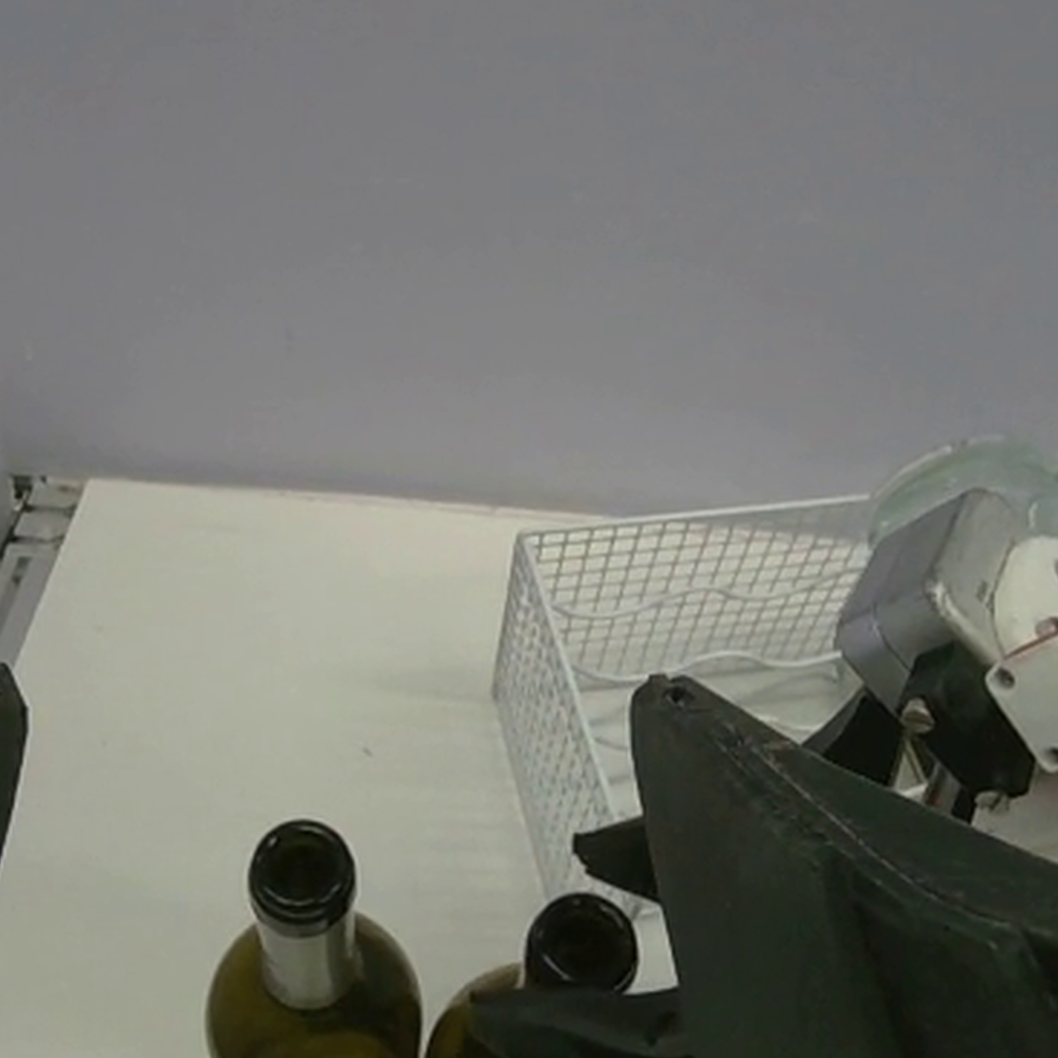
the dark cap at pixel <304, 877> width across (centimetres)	3
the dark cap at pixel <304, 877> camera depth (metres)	0.30
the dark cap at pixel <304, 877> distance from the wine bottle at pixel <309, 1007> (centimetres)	7
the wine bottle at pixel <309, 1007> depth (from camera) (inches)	14
